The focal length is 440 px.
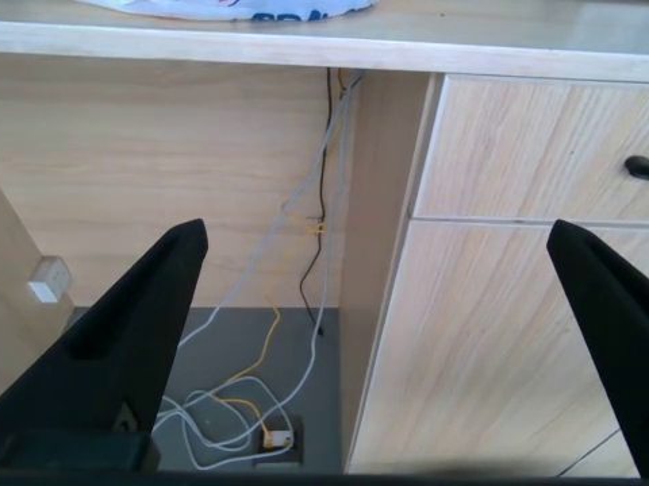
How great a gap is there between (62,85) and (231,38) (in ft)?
2.198

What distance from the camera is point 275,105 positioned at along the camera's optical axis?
2.624 feet

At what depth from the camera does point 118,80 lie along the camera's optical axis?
0.778 meters

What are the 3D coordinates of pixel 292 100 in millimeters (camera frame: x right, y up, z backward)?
(-55, 247, -789)

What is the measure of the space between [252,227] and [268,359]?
34.6 cm

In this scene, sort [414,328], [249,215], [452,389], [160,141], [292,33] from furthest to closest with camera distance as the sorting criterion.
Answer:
1. [249,215]
2. [160,141]
3. [452,389]
4. [414,328]
5. [292,33]

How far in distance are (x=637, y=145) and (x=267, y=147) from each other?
2.102 feet

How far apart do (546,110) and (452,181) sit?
85mm

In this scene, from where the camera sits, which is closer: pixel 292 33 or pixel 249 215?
pixel 292 33

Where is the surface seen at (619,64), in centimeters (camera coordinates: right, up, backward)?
(19.4, 11.8, -28.5)

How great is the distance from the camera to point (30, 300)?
1.046m

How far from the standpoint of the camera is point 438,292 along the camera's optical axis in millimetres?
434

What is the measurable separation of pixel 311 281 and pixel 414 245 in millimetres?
758

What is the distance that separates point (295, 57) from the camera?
27.6 cm

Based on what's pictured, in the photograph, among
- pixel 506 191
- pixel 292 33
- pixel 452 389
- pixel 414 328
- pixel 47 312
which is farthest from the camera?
pixel 47 312

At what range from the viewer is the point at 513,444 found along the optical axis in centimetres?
71.7

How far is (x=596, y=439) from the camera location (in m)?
0.710

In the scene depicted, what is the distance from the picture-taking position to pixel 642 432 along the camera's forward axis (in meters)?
0.083

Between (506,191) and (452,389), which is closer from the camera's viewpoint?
(506,191)

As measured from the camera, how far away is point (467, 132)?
1.063 feet

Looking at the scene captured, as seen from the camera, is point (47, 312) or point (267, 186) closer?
point (267, 186)

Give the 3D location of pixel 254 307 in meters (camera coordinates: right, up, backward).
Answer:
(-0.188, -0.178, -1.215)

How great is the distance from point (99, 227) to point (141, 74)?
1.337 ft
